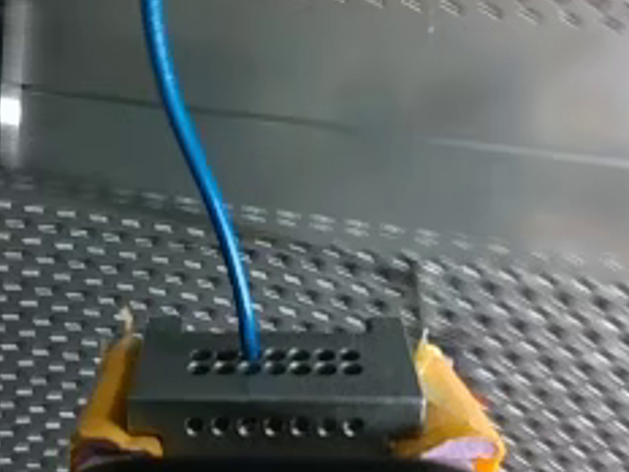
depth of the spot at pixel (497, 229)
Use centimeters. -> 46.0 centimeters
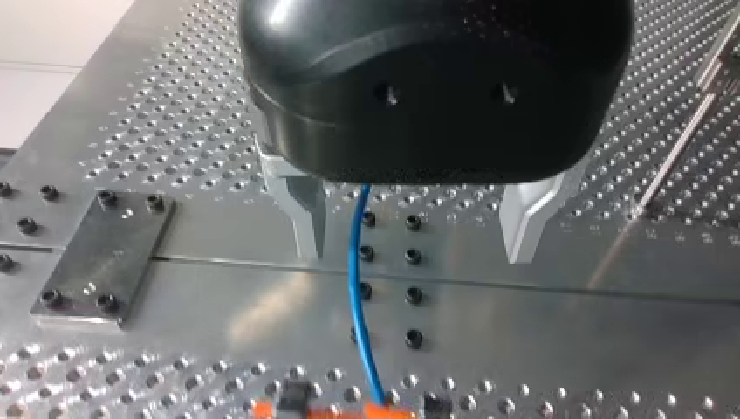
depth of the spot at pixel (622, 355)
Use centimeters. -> 30.2 centimeters
